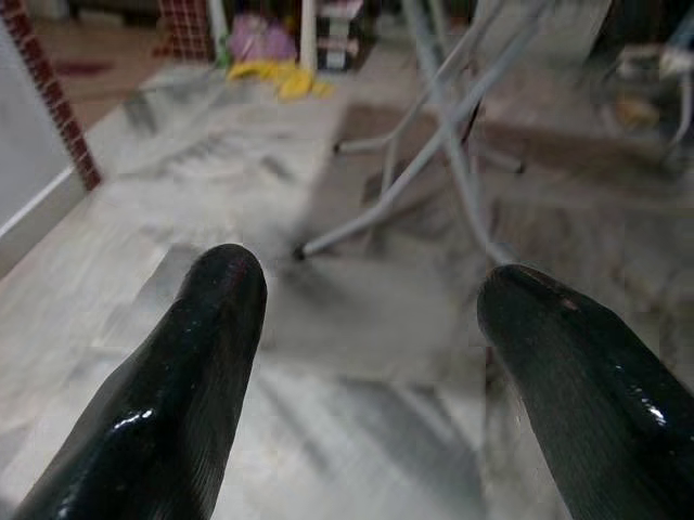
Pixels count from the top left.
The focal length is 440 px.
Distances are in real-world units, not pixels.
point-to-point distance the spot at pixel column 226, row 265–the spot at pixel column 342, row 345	849mm
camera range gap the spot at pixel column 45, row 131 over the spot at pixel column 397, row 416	228mm
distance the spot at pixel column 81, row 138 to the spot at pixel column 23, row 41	251mm
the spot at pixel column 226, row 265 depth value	89mm
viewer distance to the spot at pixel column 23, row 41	954mm
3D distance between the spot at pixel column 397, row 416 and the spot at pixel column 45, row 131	1057mm
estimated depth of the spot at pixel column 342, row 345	920mm
